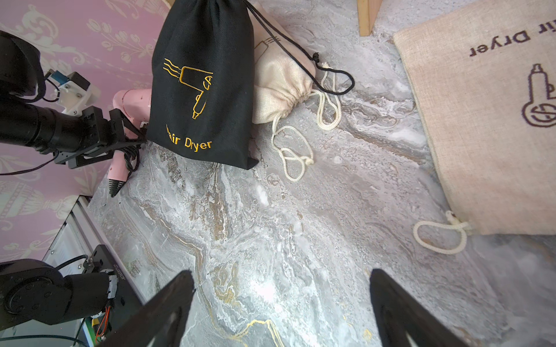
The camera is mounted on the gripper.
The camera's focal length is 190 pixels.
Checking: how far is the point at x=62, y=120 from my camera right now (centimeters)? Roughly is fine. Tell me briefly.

Estimated at 30 cm.

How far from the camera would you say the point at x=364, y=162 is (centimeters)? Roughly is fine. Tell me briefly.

24 cm.

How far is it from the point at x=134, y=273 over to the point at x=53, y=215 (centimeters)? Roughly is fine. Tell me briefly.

About 36 cm, straight-line.

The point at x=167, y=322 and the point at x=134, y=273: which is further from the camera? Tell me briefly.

the point at x=134, y=273

